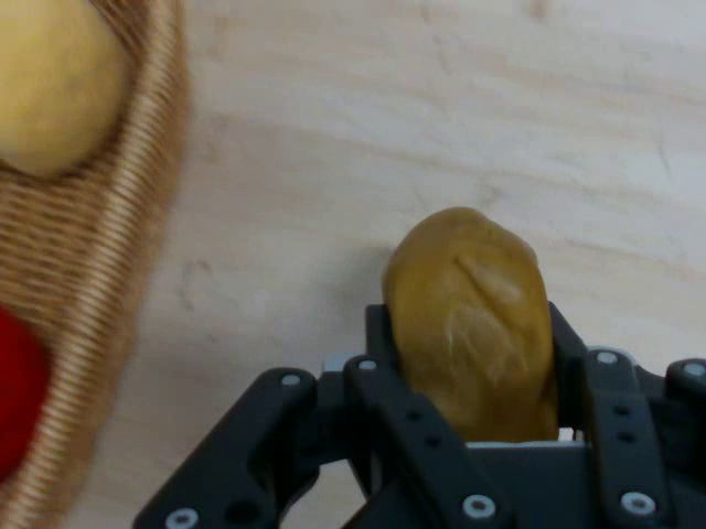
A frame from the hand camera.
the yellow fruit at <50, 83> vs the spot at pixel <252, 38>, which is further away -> The spot at pixel <252, 38>.
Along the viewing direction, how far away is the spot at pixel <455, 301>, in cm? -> Approximately 16.4 cm.
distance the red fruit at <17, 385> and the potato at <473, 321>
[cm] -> Approximately 17.3 cm.
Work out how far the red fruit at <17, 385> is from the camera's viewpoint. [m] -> Approximately 0.243 m.
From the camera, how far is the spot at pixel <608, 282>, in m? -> Approximately 0.256 m.
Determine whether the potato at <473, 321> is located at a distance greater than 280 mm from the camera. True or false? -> False.
